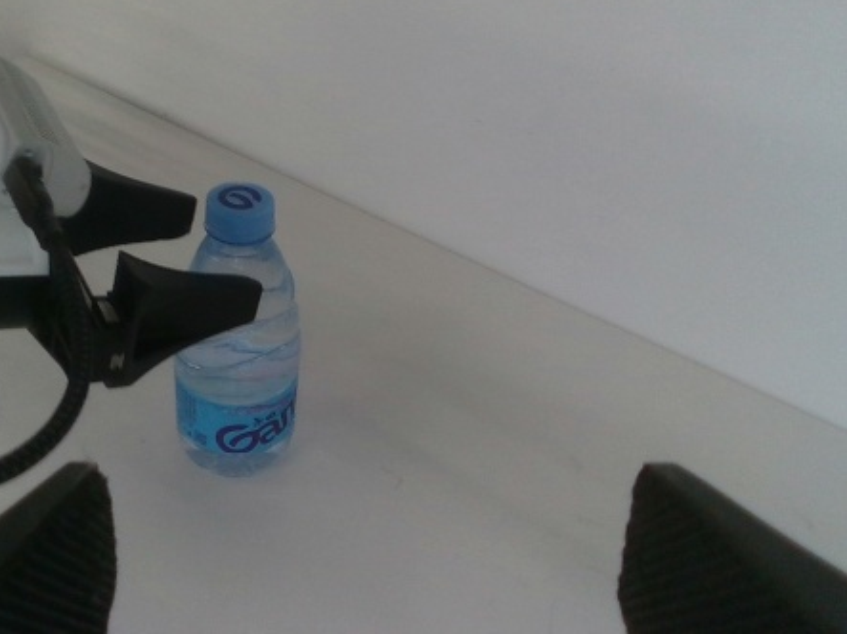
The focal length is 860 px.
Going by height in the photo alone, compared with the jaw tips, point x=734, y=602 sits lower.
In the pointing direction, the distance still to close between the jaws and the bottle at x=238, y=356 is 280 mm.
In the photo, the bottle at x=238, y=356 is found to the left of the gripper.
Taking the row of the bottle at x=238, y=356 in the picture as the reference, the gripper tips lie below it.
